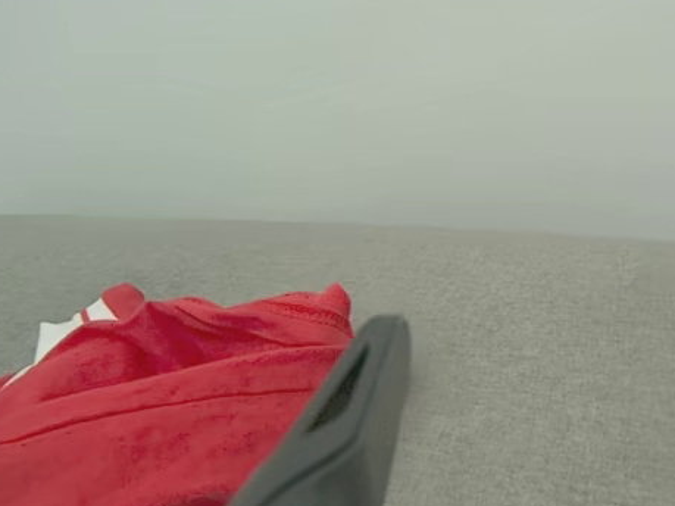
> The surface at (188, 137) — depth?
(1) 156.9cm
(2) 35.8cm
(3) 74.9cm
(3)
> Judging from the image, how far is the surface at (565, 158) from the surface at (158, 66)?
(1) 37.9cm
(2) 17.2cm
(1)
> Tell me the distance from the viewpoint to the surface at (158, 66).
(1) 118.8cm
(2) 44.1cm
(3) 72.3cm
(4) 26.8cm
(3)
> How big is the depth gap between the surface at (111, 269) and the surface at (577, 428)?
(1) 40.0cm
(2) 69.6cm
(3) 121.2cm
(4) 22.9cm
(4)
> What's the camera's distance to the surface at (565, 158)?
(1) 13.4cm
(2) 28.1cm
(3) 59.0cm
(3)
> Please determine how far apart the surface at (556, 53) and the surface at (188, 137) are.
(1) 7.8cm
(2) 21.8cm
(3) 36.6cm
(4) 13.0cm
(3)
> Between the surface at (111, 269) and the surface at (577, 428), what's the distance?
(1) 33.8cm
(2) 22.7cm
(1)
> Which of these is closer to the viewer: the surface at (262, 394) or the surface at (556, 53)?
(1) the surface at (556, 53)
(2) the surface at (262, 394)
(2)
